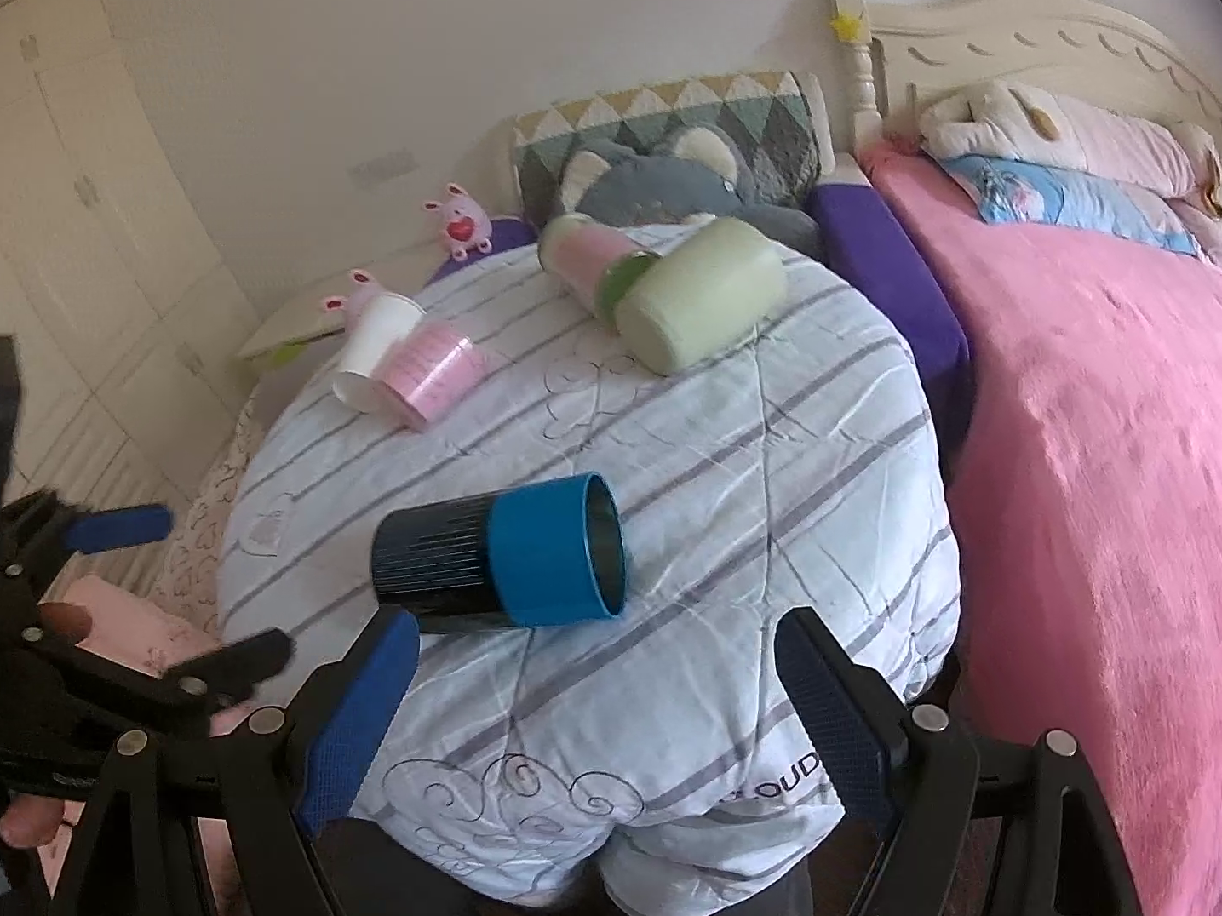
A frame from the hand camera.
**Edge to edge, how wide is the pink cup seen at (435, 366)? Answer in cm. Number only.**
7.4

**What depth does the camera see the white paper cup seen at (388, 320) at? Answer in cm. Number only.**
40.9

